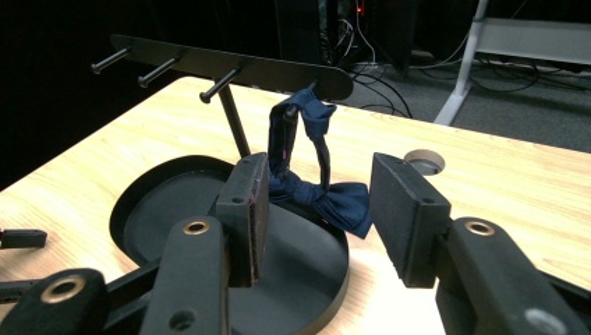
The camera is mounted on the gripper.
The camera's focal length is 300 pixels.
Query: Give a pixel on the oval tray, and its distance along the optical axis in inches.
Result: [138, 210], 15 inches
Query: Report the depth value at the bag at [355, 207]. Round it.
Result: I don't see any bag in this image.
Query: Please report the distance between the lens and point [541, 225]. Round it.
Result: 12 inches
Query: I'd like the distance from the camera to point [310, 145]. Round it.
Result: 17 inches
